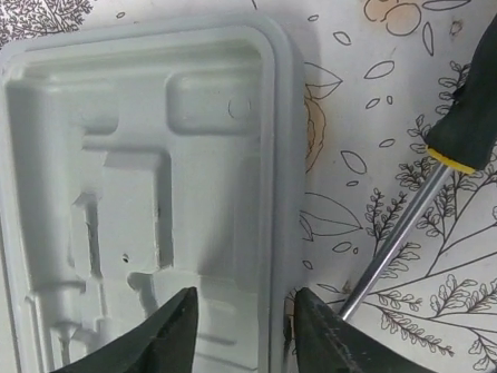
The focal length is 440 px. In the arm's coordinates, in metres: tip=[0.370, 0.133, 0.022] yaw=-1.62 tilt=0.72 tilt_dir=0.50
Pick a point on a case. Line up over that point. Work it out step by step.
Case: at (132, 172)
Going straight down, the gripper lands at: (244, 297)
Offset right in the image ≈ -0.038 m
Offset up in the image ≈ 0.042 m
Image right, in the arm's axes = (cos(yaw), sin(yaw)) = (cos(-1.62), sin(-1.62)) = (-0.049, -0.999)
Image up, in the arm's axes = (-sin(yaw), cos(yaw)) = (0.999, -0.049)
Move = offset right * image right + offset up * image up = -0.038 * (-0.049, -0.999) + 0.042 * (0.999, -0.049) = (0.044, 0.036) m
Goal = tip + move = (0.370, 0.133) + (0.044, 0.036) = (0.414, 0.169) m
Distance to move = sqrt(0.044^2 + 0.036^2) = 0.057 m
Lined up before moving (within 0.02 m)? 0.057 >= 0.02, so no
